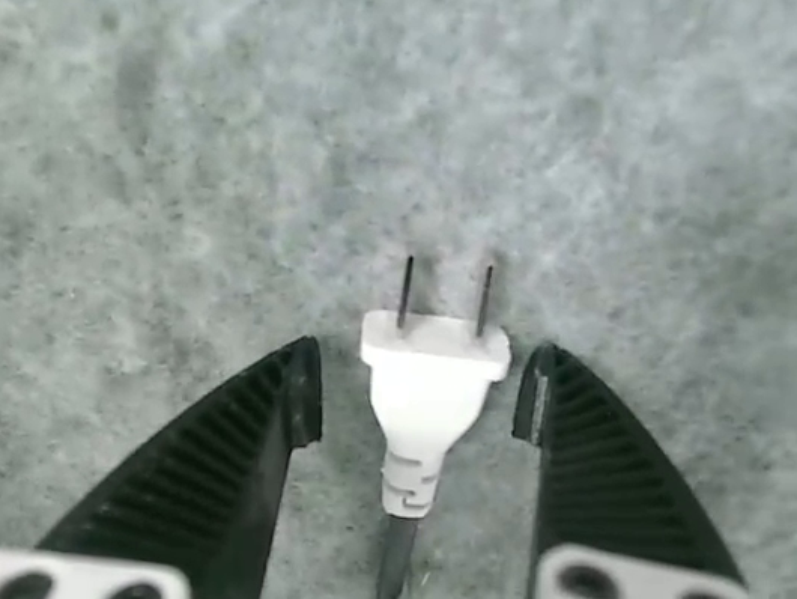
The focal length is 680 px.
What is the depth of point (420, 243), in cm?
11.2
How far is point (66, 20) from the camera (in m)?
0.10
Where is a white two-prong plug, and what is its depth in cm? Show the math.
Pixel: (436, 364)
Edge pixels: (370, 394), (505, 374)
Size in pixels = sqrt((505 - 370)^2 + (394 - 374)^2) = 136 px
True size ≈ 2.4 cm
Depth = focal length * true size / size in pixels = 680 * 2.4 / 136 = 12.0 cm
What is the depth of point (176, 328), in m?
0.13
